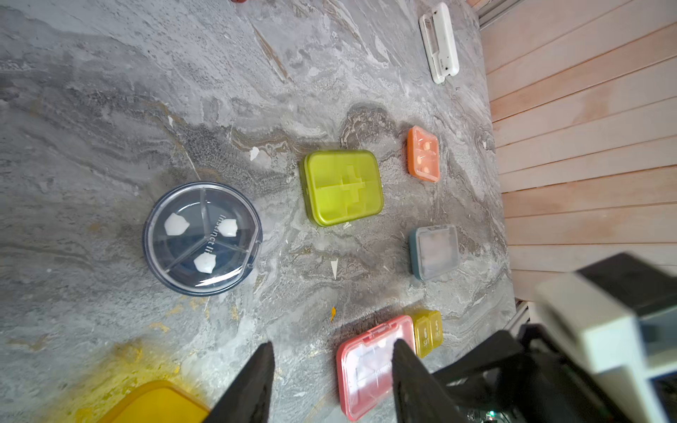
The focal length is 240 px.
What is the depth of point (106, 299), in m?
0.143
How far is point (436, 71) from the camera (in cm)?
40.7
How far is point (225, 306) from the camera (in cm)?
18.3
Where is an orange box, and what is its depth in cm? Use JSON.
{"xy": [421, 141], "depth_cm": 34.2}
